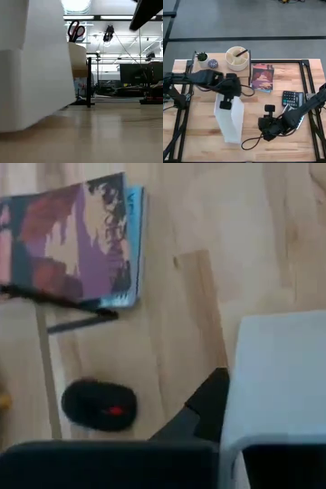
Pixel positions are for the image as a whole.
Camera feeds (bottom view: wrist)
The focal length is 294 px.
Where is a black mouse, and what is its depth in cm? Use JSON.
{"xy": [97, 407], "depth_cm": 36.0}
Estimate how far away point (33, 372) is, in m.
0.24
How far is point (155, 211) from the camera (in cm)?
38.7
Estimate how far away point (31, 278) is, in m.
0.39
